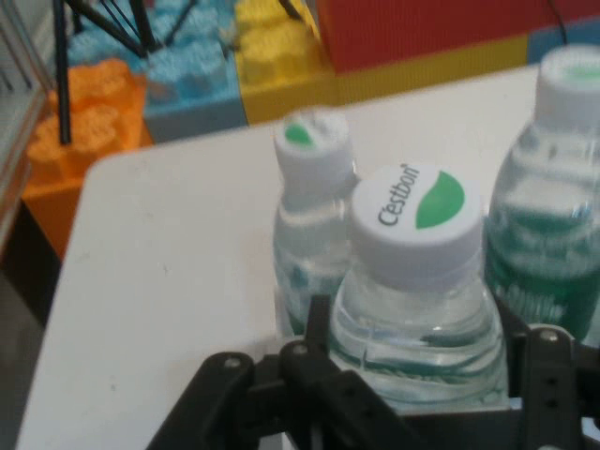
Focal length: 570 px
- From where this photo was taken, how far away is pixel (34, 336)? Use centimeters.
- About 90 cm
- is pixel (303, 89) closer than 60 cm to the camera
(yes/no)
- No
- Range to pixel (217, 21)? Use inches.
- About 39 in
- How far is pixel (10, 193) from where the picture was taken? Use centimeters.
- About 74 cm
